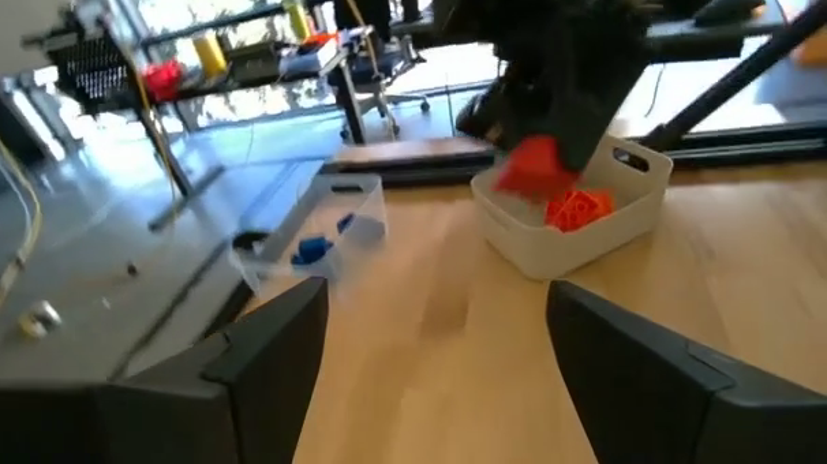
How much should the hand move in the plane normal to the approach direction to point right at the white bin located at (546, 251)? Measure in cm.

right: 15.3, down: 13.7

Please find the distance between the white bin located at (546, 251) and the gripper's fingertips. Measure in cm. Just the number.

39.8

